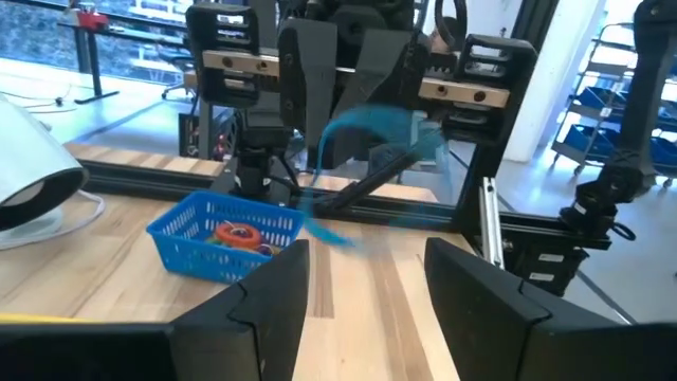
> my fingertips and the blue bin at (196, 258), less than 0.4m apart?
Yes
